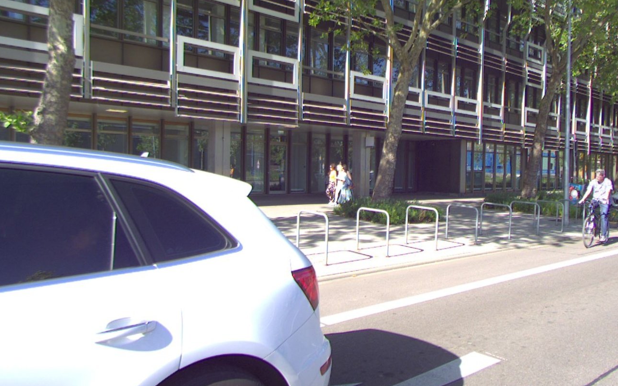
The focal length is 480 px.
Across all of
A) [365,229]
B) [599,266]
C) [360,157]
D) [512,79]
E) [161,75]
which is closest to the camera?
[599,266]

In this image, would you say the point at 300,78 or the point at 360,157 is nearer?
the point at 300,78

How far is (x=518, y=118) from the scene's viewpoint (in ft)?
99.5

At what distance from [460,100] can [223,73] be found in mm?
15296

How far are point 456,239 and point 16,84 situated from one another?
12476 millimetres

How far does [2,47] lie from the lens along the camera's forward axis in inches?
497

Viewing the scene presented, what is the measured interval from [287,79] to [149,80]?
5.53m

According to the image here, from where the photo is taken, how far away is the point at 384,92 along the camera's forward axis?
69.5 feet

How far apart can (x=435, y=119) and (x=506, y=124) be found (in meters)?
6.85

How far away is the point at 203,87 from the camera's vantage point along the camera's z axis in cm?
1705

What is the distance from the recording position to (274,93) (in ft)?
58.0

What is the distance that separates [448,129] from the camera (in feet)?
84.5

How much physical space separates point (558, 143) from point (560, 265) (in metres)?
27.0

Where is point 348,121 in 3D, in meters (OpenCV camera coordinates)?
(1.70, -2.90, 19.95)

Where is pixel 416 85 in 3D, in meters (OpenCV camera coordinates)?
(5.15, -4.95, 22.40)

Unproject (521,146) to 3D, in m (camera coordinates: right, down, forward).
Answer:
(14.45, -3.04, 31.57)

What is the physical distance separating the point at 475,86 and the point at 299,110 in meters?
14.0

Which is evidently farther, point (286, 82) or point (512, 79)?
point (512, 79)

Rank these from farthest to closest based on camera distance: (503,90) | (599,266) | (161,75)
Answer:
(503,90)
(161,75)
(599,266)

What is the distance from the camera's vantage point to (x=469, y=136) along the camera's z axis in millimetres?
27054

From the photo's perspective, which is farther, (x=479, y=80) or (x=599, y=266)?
(x=479, y=80)

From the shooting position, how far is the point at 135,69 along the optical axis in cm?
1461

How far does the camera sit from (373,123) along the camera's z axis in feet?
68.5
